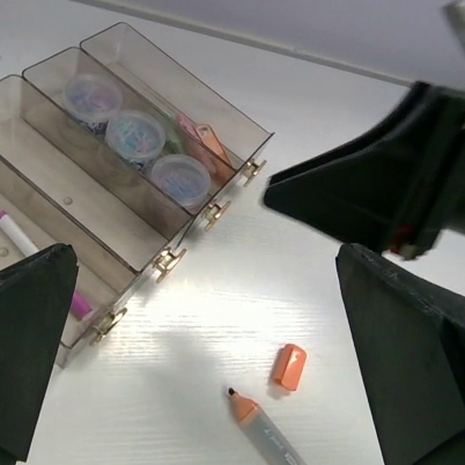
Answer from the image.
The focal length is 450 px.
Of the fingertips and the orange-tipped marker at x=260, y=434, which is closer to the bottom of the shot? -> the orange-tipped marker at x=260, y=434
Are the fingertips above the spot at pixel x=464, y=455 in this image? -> yes
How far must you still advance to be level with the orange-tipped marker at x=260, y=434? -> about 0.3 in
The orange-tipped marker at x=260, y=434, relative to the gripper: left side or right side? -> right
